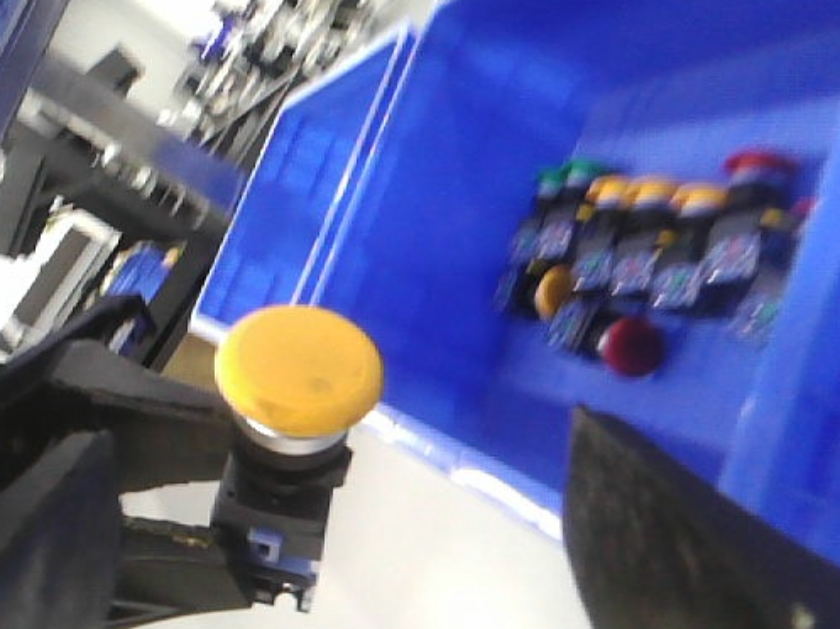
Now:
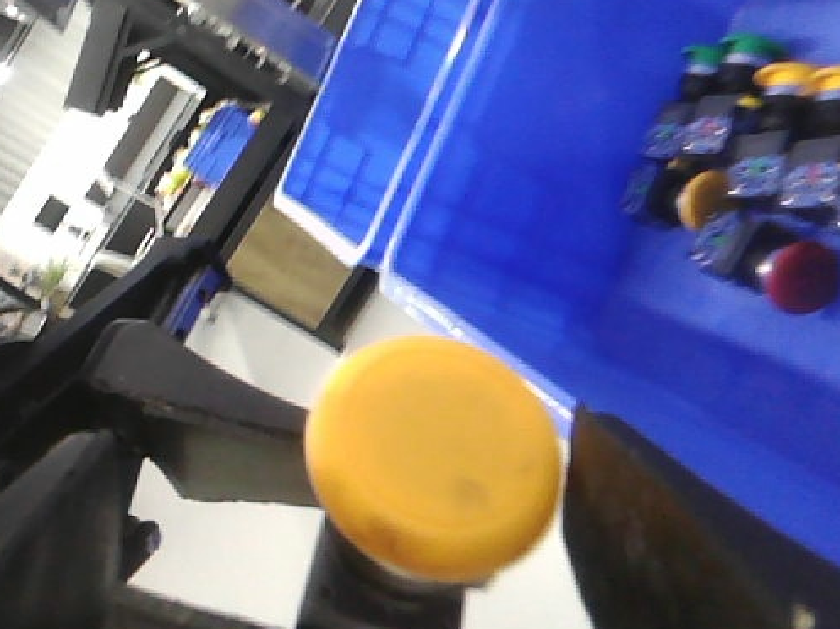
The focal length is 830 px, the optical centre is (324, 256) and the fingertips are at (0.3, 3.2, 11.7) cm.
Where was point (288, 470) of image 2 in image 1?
[203, 445]
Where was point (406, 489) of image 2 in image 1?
[279, 383]
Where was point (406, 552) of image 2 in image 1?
[279, 416]
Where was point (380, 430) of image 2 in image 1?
[258, 350]
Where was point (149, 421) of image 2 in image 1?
[97, 410]
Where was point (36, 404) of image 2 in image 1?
out of view
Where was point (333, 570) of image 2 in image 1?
[232, 481]
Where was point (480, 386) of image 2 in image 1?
[329, 331]
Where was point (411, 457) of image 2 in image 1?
[278, 365]
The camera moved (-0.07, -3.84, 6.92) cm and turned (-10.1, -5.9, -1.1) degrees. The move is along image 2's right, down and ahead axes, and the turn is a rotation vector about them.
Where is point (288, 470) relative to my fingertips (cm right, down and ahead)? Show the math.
Same point in image 1: (203, 445)
Lens distortion: small
Corrected for the turn = (203, 445) rotated by (10.1, 5.9, 1.1) degrees = (289, 293)
Disparity in y = 293 - 470 = -177 px
Pixels from centre = 293 - 256 = 37 px
Depth = (focal length * move down - pixels from centre * move ahead) / disparity = (830 * (-3.84) - 37 * 6.92) / (-177) = (-3187.2 - 256.04) / (-177) = -3443.24 / (-177) = 19.5 cm
Right of the camera = (x - centre x) * depth / focal length = (288 - 324) * 19.5 / 830 = -0.8 cm
Down from the camera = (y - centre y) * depth / focal length = (470 - 256) * 19.5 / 830 = 5.0 cm
Offset = (right, down, depth) - fingertips = (-0.8, 5.0, 19.5) - (0.3, 3.2, 11.7) = (-1.1, 1.8, 7.8) cm
Is that point where the fingertips would close? no
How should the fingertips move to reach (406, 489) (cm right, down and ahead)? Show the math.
Same point in image 1: (279, 383)
Lens distortion: small
Corrected for the turn = (279, 383) rotated by (10.1, 5.9, 1.1) degrees = (364, 236)
Disparity in y = 236 - 489 = -253 px
Pixels from centre = 236 - 256 = -20 px
Depth = (focal length * move down - pixels from centre * move ahead) / disparity = (830 * (-3.84) - (-20) * 6.92) / (-253) = (-3187.2 - (-138.4)) / (-253) = -3048.8 / (-253) = 12.1 cm
Right of the camera = (x - centre x) * depth / focal length = (406 - 324) * 12.1 / 830 = 1.2 cm
Down from the camera = (y - centre y) * depth / focal length = (489 - 256) * 12.1 / 830 = 3.4 cm
Offset = (right, down, depth) - fingertips = (1.2, 3.4, 12.1) - (0.3, 3.2, 11.7) = (0.9, 0.2, 0.4) cm
Is that point where the fingertips would close? yes
